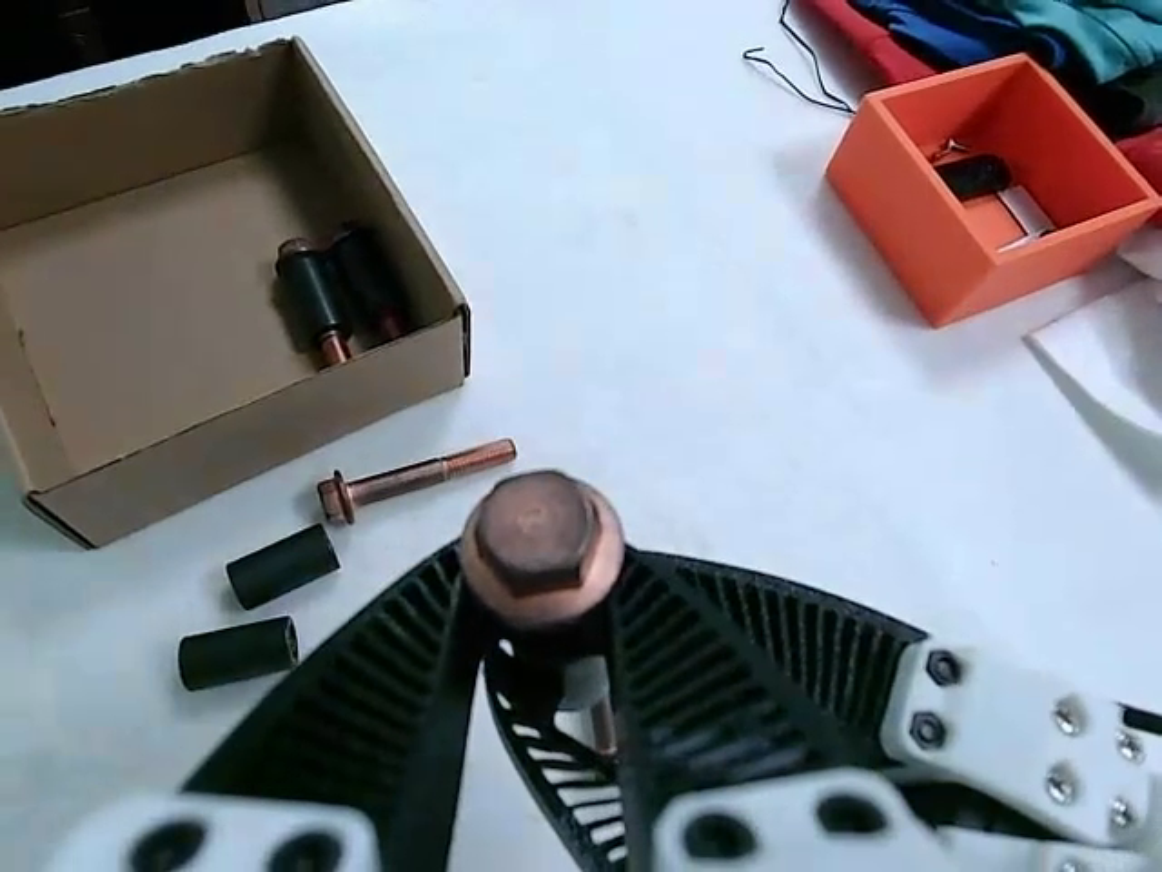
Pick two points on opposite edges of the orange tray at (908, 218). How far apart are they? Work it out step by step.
Real size ≈ 11.5 cm
Edge pixels: (879, 253), (1082, 109)
Size in the image = √((1082 − 879)² + (253 − 109)²) = 249 px
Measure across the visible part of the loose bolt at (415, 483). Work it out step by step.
Real size ≈ 6.4 cm
Edge pixels: (321, 503), (490, 468)
Size in the image = √((490 − 321)² + (503 − 468)²) = 173 px
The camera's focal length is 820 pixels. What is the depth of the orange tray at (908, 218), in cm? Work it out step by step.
Depth = focal length × real size / size in the image = 820 × 11.5 / 249 = 37.9 cm
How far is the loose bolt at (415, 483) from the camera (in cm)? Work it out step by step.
Depth = focal length × real size / size in the image = 820 × 6.4 / 173 = 30.3 cm
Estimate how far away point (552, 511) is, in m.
0.114
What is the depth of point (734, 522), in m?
0.326
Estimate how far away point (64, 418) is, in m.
0.311
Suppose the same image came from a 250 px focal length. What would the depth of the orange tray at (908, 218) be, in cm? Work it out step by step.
Depth = focal length × real size / size in the image = 250 × 11.5 / 249 = 11.5 cm
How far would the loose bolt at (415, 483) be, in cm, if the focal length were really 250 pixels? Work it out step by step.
Depth = focal length × real size / size in the image = 250 × 6.4 / 173 = 9.2 cm
